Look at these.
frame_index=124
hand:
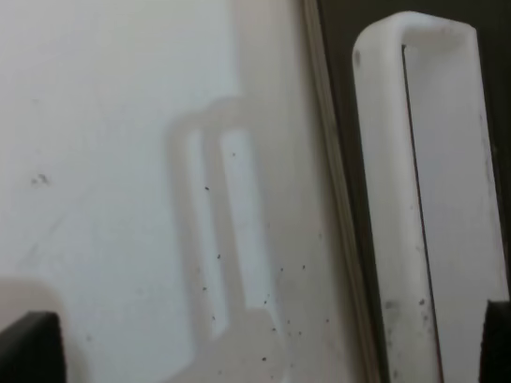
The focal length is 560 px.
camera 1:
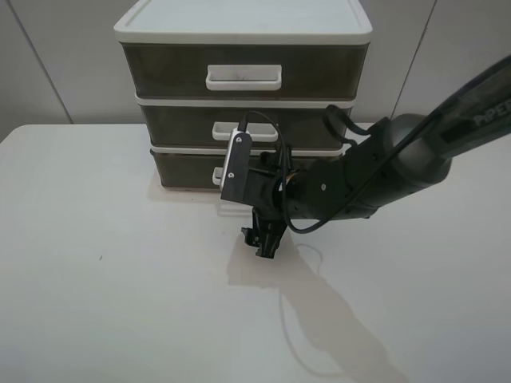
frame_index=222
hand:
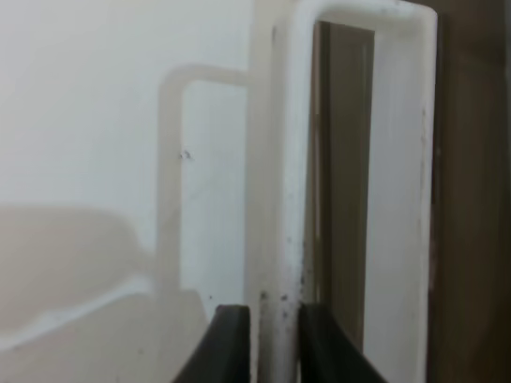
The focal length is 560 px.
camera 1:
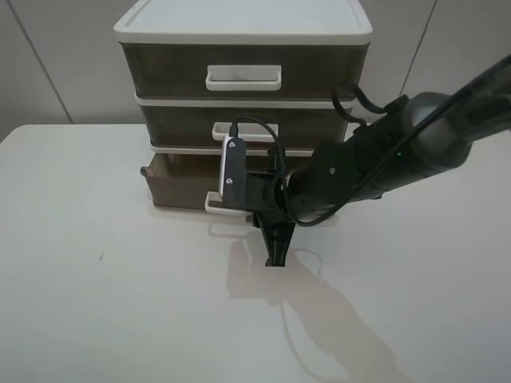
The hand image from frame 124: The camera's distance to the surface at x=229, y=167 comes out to 17.0 centimetres.
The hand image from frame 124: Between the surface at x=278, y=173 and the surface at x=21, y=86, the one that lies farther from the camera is the surface at x=278, y=173.
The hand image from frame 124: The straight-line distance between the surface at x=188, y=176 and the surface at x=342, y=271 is 6.5 centimetres.
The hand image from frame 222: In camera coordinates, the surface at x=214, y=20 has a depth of 18.2 centimetres.
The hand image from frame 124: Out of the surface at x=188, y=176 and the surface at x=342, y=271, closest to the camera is the surface at x=188, y=176.
